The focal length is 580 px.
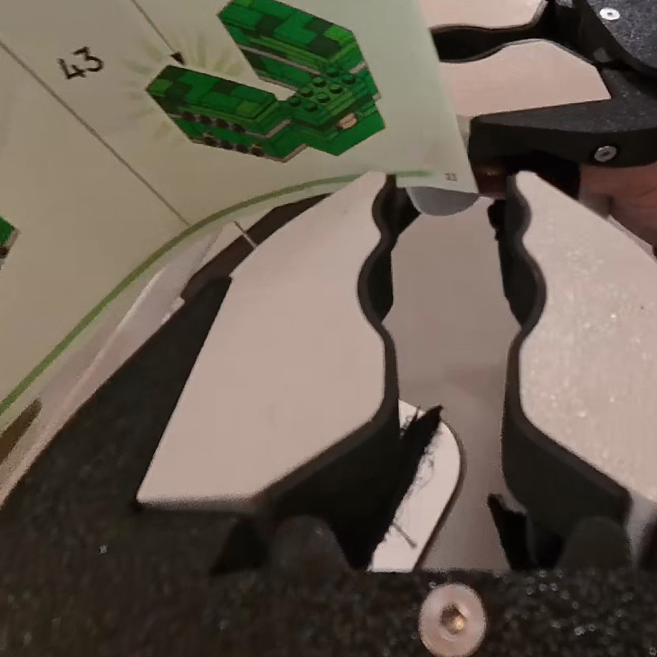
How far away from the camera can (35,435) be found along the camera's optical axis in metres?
0.185

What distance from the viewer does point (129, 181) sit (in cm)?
16.5

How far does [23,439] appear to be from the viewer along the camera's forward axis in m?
0.185

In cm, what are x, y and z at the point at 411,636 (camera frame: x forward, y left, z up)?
(5.4, -0.8, -2.5)

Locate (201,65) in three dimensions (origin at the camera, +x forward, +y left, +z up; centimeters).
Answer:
(12.9, 2.7, 6.0)

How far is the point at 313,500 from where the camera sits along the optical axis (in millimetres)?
73

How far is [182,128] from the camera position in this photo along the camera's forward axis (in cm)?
14.8

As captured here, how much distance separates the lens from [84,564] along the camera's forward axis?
0.224ft

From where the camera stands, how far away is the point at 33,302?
17.8 cm

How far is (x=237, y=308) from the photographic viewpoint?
0.093 metres

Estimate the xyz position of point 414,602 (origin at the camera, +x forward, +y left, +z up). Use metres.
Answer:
(0.056, -0.009, -0.023)

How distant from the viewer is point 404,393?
0.344 m
